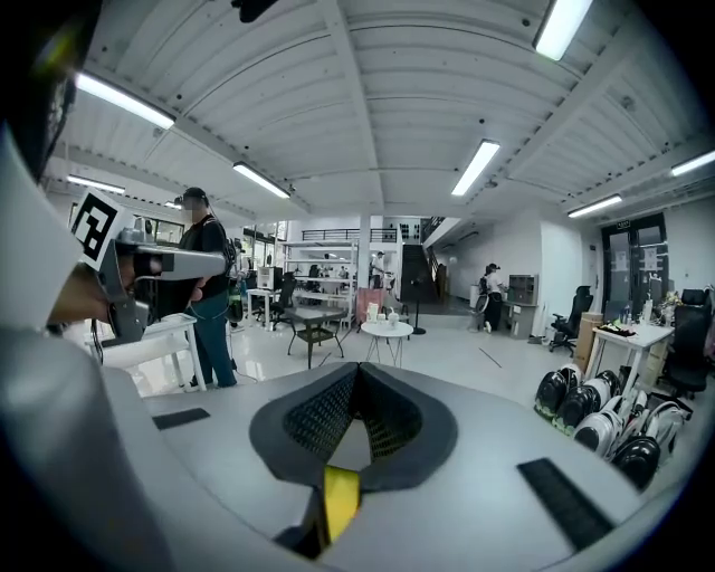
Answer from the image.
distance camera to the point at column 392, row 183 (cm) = 290.3
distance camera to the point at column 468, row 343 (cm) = 262.3
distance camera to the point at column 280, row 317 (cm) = 350.4
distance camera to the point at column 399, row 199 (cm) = 356.4
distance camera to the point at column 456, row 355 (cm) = 222.2
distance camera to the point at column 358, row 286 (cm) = 400.6
